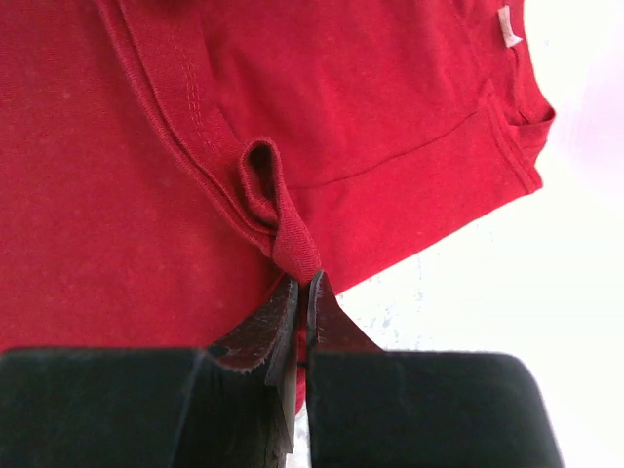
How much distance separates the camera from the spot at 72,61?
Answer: About 16.0 centimeters.
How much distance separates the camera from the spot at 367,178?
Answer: About 23.6 centimeters.
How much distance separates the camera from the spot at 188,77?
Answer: About 17.4 centimeters.
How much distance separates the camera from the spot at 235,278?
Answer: About 20.4 centimeters.
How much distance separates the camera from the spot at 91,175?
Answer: About 17.3 centimeters.
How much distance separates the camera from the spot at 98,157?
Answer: About 17.3 centimeters.
